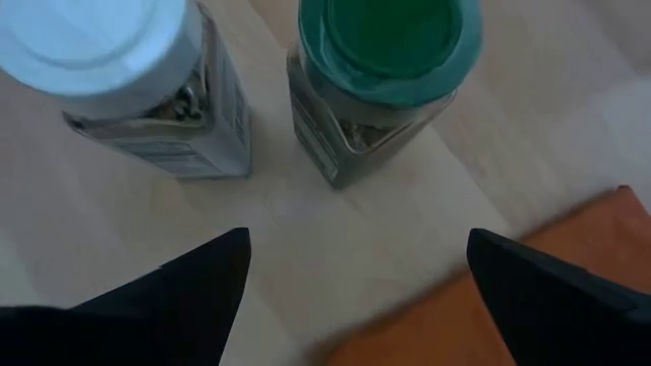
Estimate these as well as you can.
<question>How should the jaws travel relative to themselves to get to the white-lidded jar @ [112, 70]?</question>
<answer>left by 5.7 centimetres, up by 5.4 centimetres, back by 2.2 centimetres</answer>
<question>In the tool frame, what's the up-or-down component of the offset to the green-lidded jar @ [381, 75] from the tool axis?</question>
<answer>up by 5.2 centimetres</answer>
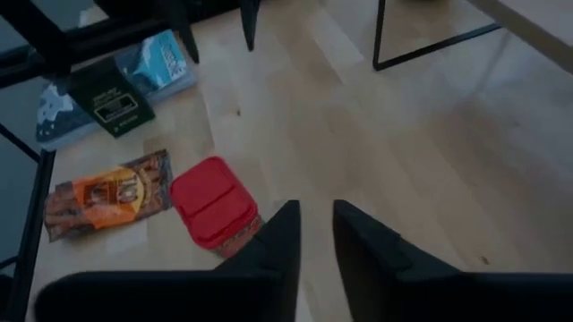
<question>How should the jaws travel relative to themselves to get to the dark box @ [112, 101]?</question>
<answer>left by 21.6 centimetres, up by 0.3 centimetres, forward by 24.4 centimetres</answer>
